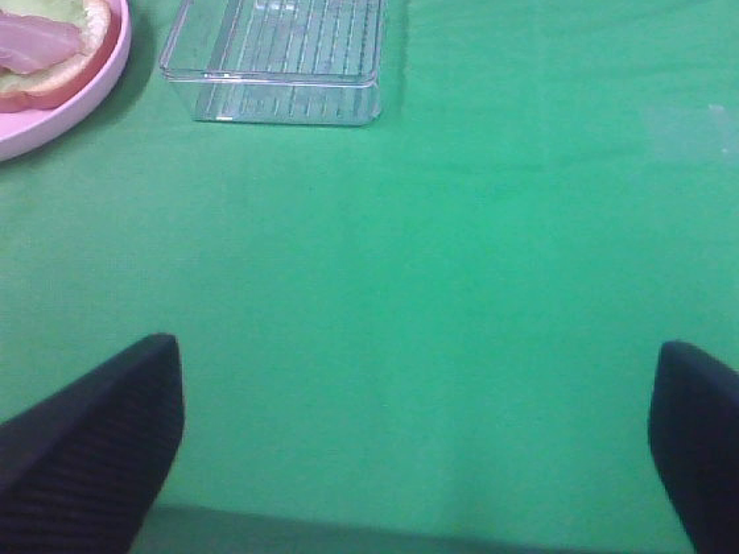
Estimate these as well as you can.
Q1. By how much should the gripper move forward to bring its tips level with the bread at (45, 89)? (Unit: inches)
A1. Around 12.7in.

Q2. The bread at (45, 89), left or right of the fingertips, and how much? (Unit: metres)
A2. 0.230m to the left.

